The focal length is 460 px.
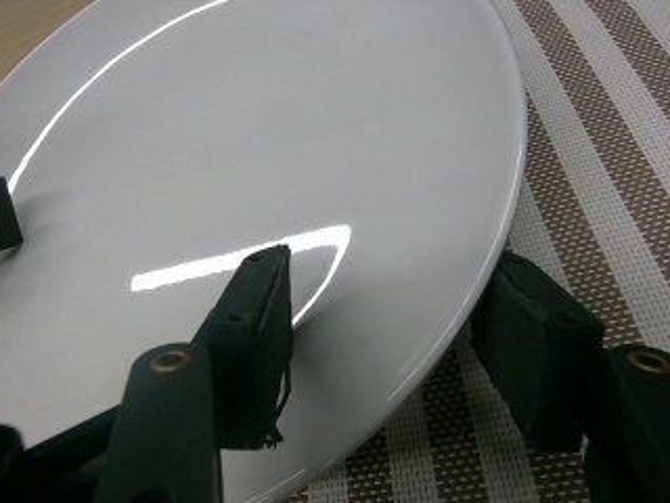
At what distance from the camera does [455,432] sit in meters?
0.12

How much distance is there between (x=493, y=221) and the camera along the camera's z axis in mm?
84

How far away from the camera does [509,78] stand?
3.62 inches

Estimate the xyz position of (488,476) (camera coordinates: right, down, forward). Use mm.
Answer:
(37, 54, 108)

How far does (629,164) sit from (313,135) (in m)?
0.10

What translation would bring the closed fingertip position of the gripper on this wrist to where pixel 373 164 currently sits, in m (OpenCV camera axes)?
(-0.002, -0.028, 0.000)

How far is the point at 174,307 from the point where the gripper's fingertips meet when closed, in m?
0.05

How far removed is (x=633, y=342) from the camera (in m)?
0.11

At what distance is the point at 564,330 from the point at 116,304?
0.11 meters

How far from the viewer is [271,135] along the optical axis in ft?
0.48

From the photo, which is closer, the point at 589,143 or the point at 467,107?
the point at 467,107

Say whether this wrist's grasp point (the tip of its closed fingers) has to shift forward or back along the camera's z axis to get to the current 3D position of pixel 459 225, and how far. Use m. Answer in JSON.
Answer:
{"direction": "back", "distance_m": 0.024}

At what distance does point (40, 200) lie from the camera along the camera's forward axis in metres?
0.17

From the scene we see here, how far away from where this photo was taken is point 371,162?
11.3 centimetres

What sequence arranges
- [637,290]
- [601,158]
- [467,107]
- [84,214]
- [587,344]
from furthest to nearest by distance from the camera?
[84,214] > [601,158] > [637,290] > [467,107] > [587,344]

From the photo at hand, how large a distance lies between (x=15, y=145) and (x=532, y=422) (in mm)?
205

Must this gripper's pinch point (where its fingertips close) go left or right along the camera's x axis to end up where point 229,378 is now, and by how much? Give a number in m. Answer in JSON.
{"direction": "left", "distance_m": 0.027}

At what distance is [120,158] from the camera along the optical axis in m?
0.17

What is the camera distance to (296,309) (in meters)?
0.10

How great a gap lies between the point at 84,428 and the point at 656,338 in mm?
124

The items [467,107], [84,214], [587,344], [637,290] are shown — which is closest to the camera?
[587,344]

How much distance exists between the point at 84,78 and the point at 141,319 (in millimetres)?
126

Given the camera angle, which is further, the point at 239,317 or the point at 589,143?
the point at 589,143

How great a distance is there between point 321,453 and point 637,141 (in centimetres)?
13.4

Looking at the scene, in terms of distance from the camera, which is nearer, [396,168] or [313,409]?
[313,409]

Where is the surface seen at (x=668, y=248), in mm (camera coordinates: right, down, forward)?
(90, -1, 120)

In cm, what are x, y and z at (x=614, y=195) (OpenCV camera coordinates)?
(8.3, -1.7, 13.3)
